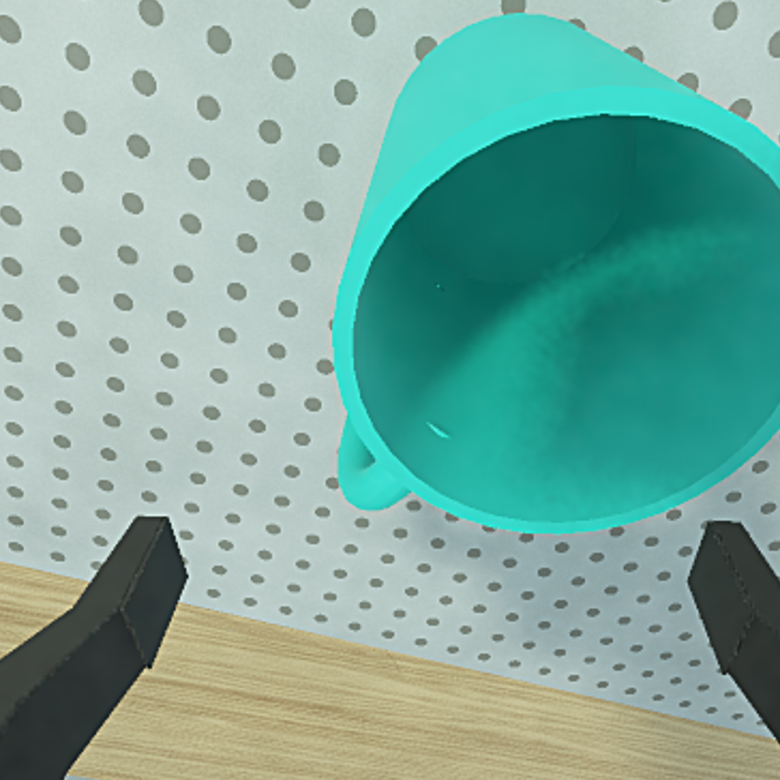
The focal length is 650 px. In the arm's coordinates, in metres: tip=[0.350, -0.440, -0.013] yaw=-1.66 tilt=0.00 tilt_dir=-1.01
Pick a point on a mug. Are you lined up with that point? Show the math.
Mug: at (571, 288)
Where the gripper would land: (438, 493)
Gap right in the image ~ 0.038 m
Gap up in the image ~ -0.002 m
Image right, in the arm's axes = (cos(yaw), sin(yaw)) = (cos(-1.66), sin(-1.66)) = (-0.089, -0.996)
Image up, in the arm's axes = (-sin(yaw), cos(yaw)) = (0.996, -0.089)
Move = gap right * image right + gap up * image up = 0.038 * (-0.089, -0.996) + (-0.002) * (0.996, -0.089) = (-0.005, -0.038) m
Goal = tip + move = (0.350, -0.440) + (-0.005, -0.038) = (0.345, -0.478) m
Distance to move = sqrt((-0.005)**2 + (-0.038)**2) = 0.038 m
Lined up (within 0.02 m)? 0.038 >= 0.02, so no
